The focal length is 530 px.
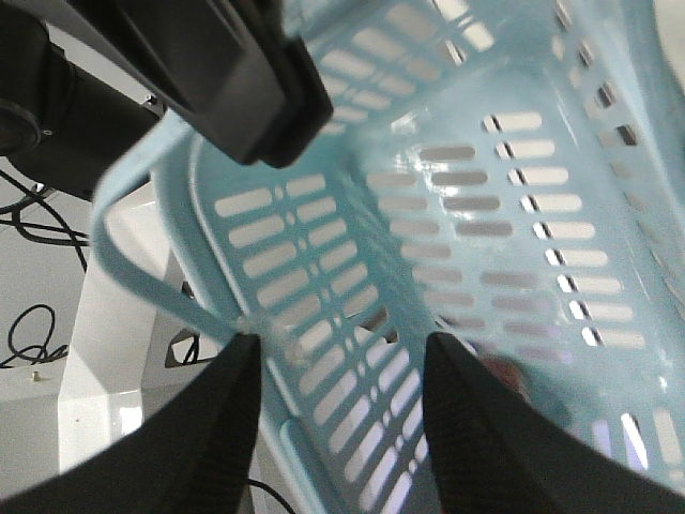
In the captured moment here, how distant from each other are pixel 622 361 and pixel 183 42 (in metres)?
0.289

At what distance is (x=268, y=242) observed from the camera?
0.831ft

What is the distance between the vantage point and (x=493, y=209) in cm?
31.0

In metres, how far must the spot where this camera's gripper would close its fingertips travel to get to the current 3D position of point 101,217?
0.084

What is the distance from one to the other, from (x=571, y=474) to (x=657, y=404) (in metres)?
0.272

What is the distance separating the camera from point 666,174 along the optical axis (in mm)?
139

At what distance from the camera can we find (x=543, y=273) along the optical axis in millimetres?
311

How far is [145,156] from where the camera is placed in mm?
132

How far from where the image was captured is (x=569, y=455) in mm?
72

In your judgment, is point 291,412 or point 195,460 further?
point 291,412

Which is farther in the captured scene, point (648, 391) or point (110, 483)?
point (648, 391)

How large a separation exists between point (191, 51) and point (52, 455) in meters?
0.509

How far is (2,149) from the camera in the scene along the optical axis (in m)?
0.371

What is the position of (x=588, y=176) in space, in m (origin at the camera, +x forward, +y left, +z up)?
(0.277, -0.127, 0.034)

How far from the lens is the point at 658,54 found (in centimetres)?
12.5

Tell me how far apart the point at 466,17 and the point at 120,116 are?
11.38 inches

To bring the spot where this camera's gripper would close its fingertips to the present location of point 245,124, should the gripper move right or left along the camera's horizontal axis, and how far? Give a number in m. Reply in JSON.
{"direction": "left", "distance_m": 0.020}

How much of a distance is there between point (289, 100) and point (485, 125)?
20.7cm

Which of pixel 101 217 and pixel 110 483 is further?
pixel 101 217

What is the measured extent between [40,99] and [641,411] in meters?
0.417

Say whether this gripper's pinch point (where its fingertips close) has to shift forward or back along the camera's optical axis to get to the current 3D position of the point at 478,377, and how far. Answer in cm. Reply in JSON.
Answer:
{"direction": "back", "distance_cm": 2.5}

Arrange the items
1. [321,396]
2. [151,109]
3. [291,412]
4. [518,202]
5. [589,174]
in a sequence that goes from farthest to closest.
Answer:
[151,109]
[518,202]
[589,174]
[321,396]
[291,412]

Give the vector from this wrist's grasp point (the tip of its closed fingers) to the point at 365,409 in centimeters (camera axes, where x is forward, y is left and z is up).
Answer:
(15.6, -1.2, -5.8)

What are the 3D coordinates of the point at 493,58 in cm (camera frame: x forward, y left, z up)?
(27.0, -7.7, 9.3)

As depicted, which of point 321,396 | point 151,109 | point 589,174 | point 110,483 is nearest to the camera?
point 110,483

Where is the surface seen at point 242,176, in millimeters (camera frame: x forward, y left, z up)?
(232, 44, 28)

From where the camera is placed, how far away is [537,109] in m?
0.278
